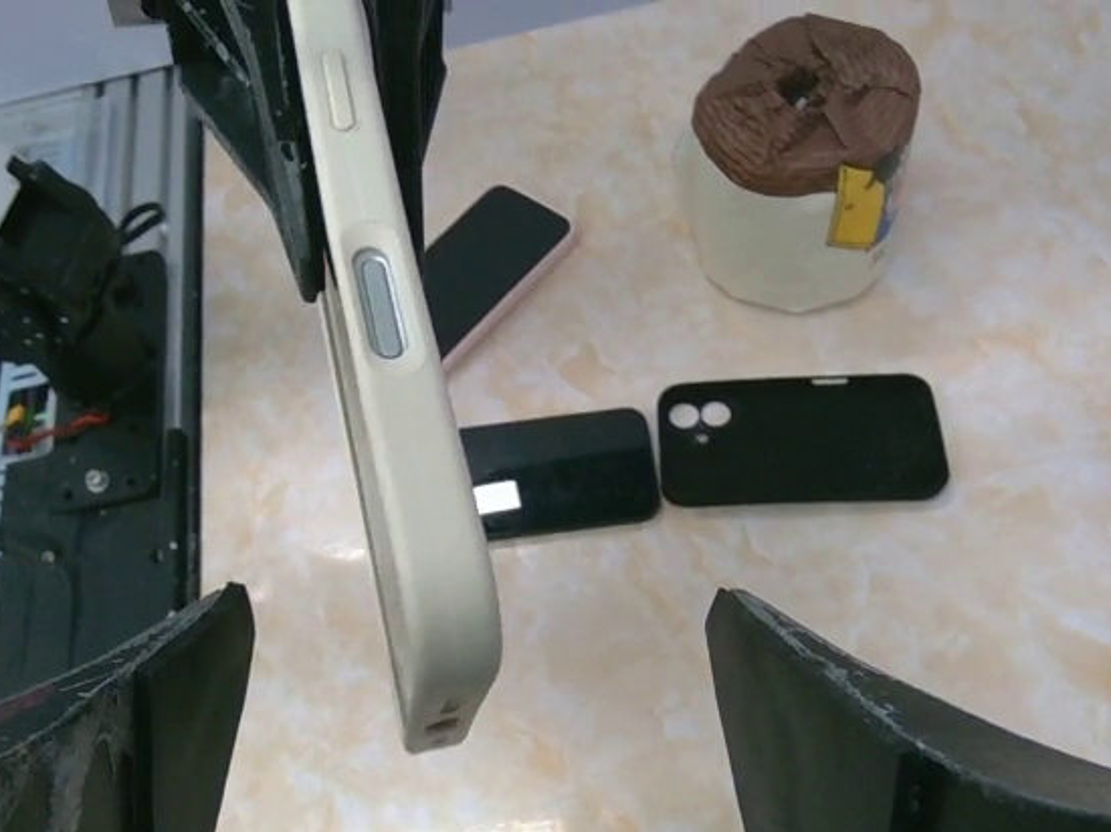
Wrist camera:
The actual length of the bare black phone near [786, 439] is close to 151 mm.
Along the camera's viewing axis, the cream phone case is 111 mm out.
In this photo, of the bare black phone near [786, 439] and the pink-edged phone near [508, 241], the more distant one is the pink-edged phone.
